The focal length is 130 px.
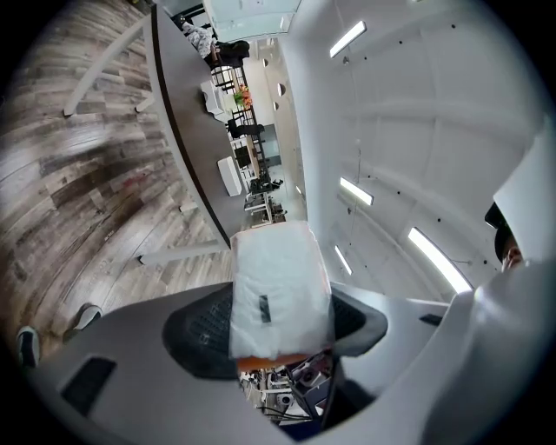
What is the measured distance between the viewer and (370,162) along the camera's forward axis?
113.82 inches

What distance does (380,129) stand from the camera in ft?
7.32

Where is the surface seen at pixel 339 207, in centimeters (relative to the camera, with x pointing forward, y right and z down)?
(486.0, 241.9, -50.2)

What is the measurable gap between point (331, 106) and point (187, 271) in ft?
16.10

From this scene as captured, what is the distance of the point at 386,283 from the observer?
9.345 feet

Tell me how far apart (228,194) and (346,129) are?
4.28m

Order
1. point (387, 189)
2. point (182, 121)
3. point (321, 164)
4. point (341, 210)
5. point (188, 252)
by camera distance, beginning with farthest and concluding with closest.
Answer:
point (341, 210)
point (321, 164)
point (387, 189)
point (188, 252)
point (182, 121)

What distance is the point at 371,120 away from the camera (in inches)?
93.30

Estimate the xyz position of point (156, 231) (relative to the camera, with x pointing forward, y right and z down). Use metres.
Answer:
(0.921, -1.068, 0.103)

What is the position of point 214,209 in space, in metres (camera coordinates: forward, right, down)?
(0.546, -0.279, -0.045)

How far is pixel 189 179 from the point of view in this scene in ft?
1.50

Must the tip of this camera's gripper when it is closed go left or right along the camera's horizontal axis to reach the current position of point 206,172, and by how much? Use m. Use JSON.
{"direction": "left", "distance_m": 0.328}

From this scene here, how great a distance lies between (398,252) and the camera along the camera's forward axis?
2451 millimetres

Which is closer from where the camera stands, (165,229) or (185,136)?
(185,136)

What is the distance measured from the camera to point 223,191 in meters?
0.68

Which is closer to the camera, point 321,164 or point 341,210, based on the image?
point 321,164

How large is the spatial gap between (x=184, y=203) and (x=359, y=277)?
211.80 inches

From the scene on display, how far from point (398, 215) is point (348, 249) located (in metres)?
2.56

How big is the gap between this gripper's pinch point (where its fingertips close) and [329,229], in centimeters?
581.1

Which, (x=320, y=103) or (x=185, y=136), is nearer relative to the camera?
(x=185, y=136)

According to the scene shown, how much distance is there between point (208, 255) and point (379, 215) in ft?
12.88

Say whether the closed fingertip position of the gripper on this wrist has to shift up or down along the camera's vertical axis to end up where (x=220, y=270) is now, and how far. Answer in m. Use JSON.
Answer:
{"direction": "down", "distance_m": 0.704}

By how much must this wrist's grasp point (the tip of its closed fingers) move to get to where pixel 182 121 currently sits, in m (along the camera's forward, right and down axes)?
(0.262, -0.380, -0.440)

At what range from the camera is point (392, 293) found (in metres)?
2.60

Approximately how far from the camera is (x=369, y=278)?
3.54 metres

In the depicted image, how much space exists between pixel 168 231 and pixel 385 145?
4180 millimetres

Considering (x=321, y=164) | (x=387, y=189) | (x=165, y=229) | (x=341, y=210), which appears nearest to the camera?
(x=165, y=229)
